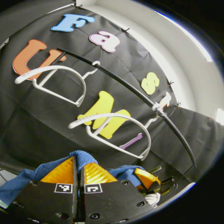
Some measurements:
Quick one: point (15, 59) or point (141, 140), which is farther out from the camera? Point (141, 140).
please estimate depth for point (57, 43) 41.0 cm.
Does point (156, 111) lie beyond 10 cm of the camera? Yep.
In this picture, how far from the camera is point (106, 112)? 65.4 cm.
